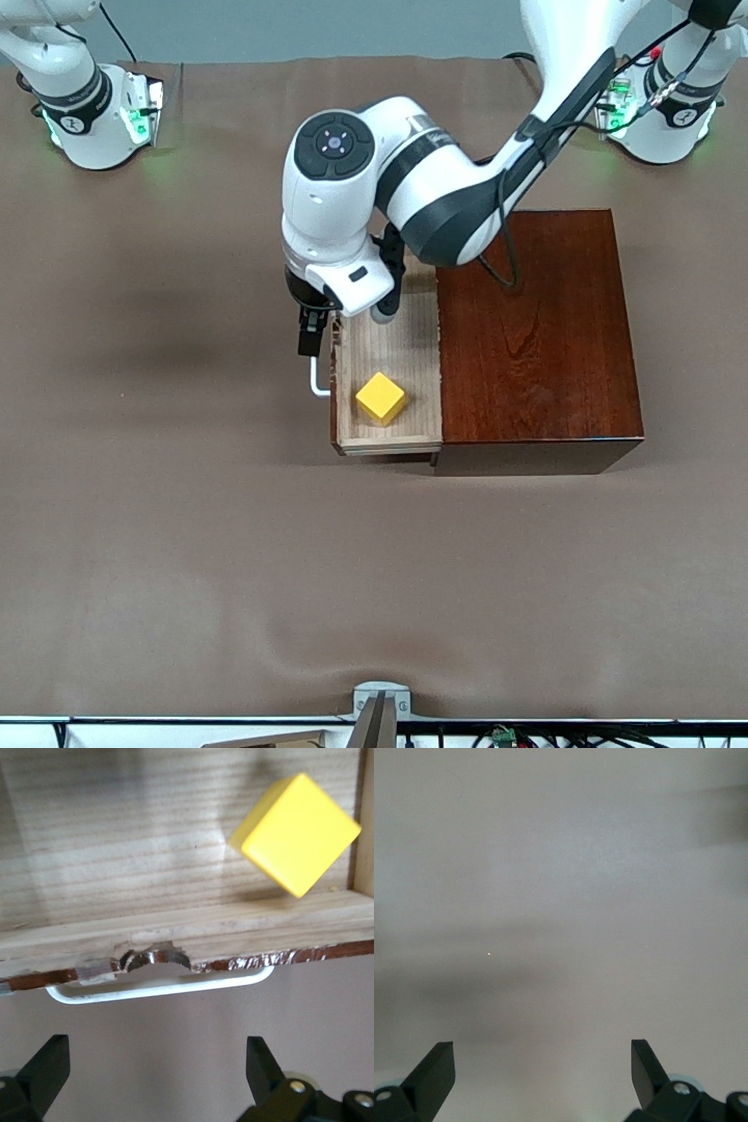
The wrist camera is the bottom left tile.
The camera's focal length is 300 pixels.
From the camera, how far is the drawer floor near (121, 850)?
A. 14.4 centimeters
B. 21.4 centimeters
B
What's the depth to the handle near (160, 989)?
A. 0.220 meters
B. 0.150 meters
A
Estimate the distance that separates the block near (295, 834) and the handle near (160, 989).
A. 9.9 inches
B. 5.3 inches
B
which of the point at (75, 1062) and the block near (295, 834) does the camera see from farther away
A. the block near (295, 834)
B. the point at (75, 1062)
B
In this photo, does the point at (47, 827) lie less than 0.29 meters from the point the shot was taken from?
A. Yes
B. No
A
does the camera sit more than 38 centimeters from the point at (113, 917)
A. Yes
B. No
B
